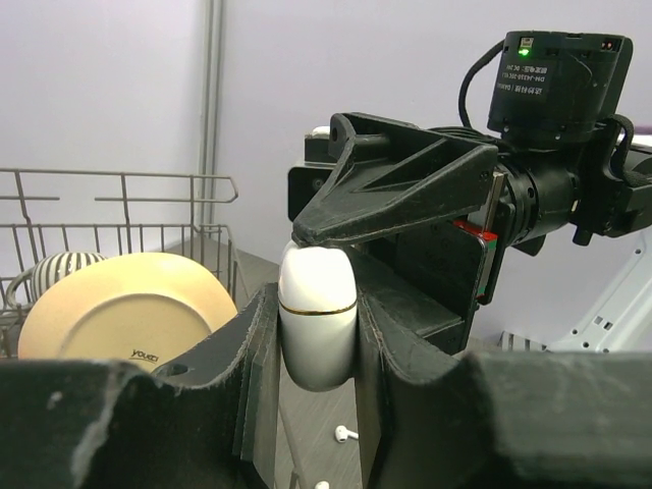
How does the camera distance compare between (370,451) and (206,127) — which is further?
(206,127)

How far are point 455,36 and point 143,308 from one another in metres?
0.628

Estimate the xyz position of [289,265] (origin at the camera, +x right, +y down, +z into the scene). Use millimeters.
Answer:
(-11, 5, 115)

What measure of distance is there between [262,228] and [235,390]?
2.882 feet

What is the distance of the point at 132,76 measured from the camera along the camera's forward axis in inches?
27.84

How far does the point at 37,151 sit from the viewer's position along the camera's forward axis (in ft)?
1.986

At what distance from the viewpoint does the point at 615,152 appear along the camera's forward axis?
24.3cm

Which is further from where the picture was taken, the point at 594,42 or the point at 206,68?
the point at 206,68

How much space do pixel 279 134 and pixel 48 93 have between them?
15.96 inches

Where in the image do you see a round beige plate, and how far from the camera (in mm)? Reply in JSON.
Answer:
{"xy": [122, 306], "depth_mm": 353}

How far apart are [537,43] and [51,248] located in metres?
0.745

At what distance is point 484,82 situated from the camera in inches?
25.82

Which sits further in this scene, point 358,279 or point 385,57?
point 385,57

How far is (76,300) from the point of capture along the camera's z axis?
344 millimetres

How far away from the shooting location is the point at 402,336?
3.73 inches

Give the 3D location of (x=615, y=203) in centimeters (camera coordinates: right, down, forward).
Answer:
(17.2, -2.6, 23.6)

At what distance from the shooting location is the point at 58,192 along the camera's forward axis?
0.653 m

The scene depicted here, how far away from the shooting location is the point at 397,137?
18.4cm
